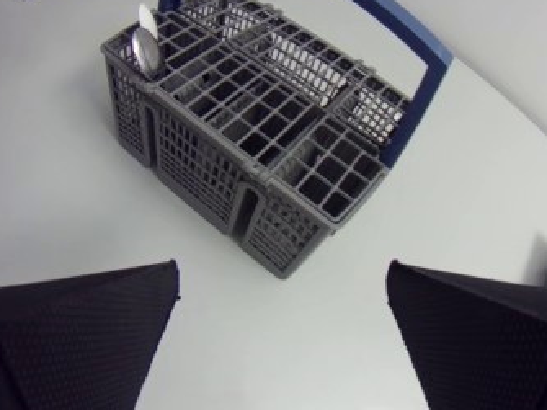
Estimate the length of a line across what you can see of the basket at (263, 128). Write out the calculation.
Physical size ~ 18.2 cm
Edge pixels: (163, 182), (303, 26)
Size in the image = sqrt((303 - 163)**2 + (182 - 26)**2) = 210 px
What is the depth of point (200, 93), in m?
0.245
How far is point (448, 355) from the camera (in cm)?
7.1
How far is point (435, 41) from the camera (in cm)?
18.3
